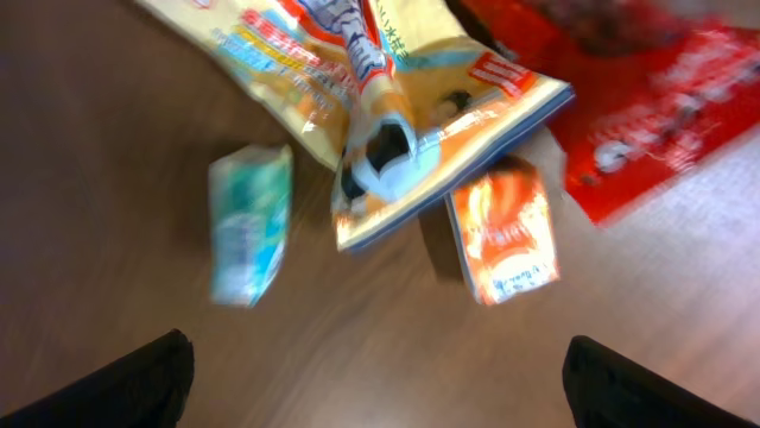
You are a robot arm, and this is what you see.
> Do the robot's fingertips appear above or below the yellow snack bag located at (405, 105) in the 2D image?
below
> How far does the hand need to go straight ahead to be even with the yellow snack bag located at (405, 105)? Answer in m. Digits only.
0.110
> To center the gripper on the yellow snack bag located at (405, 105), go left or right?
right
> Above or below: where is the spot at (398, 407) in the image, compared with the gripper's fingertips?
below
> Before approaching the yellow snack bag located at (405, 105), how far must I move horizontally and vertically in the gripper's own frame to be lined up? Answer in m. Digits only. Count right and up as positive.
0.013, 0.043
